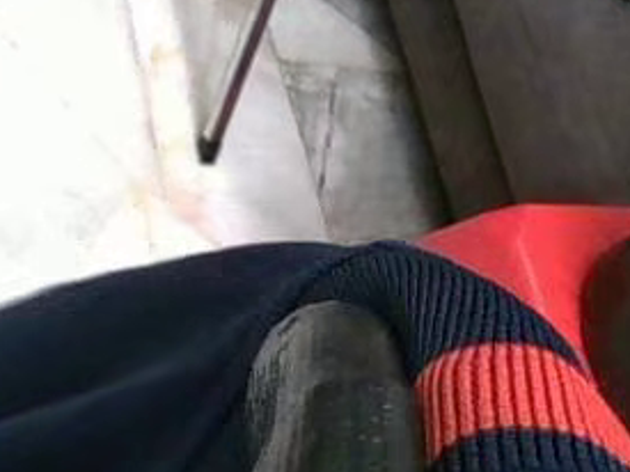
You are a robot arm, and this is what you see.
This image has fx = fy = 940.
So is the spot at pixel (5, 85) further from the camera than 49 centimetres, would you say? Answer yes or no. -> Yes
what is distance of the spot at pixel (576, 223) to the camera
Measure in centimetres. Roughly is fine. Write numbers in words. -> Ninety-five centimetres
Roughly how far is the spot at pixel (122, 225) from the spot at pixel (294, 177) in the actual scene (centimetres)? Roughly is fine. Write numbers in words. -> Twenty-nine centimetres
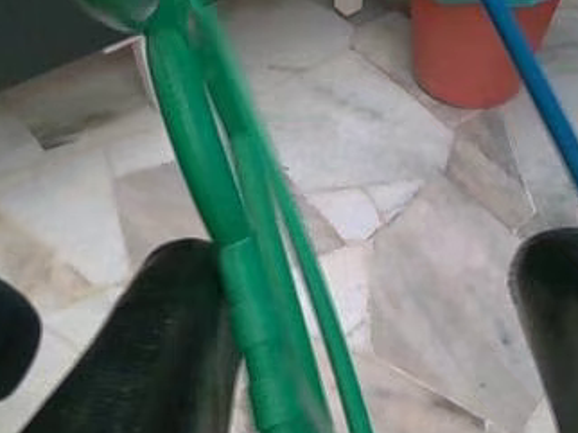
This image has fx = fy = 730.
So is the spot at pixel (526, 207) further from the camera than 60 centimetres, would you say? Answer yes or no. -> Yes
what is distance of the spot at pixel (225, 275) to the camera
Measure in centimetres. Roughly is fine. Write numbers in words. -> Eight centimetres
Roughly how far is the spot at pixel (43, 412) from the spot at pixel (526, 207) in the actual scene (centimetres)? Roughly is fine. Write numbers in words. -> One hundred three centimetres
